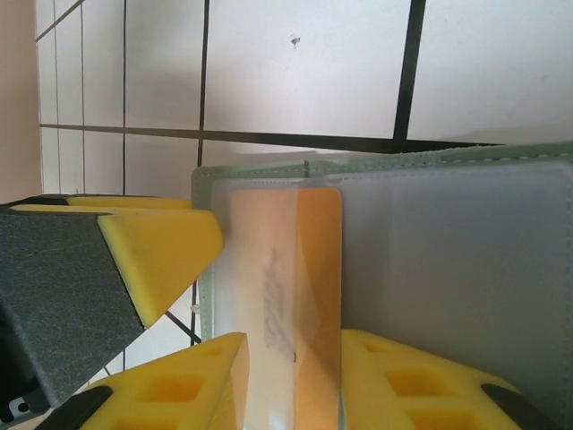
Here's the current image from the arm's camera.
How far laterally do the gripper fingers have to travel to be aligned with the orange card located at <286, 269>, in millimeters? left: 2
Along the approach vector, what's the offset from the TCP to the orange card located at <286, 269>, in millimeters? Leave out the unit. 19
